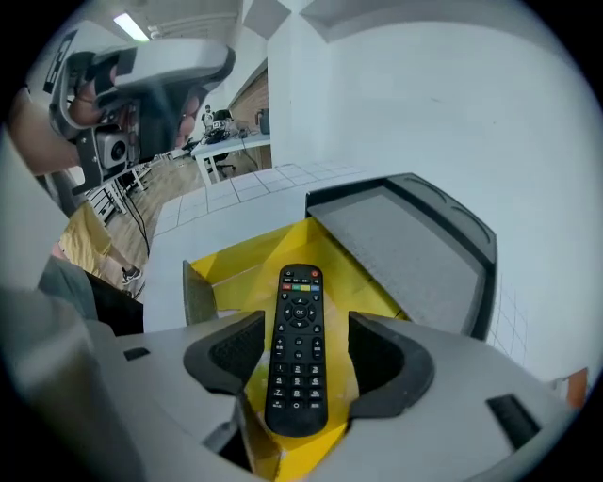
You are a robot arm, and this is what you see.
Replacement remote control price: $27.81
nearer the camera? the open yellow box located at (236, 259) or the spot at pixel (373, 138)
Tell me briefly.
Closer: the open yellow box located at (236, 259)
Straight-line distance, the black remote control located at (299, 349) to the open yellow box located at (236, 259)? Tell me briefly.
roughly 4.4 inches
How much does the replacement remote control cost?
$27.81
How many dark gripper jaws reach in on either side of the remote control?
Two jaws
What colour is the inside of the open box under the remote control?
The inside of the box is yellow.
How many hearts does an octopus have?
Three hearts
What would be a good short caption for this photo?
A remote control lies in an open box, seen from a camera on a gripper.
